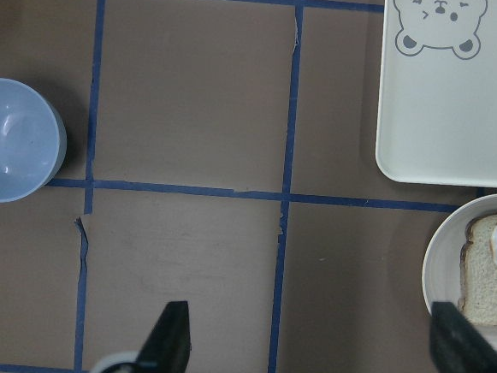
The distance separating the bread seen at <491, 300> from the fingertips is 16.3 inches.
Centering the tool tip on the plate seen at <441, 259> calls for a sideways translation of 7.5 inches right.
The plate seen at <441, 259> sits 19.2 inches from the camera.
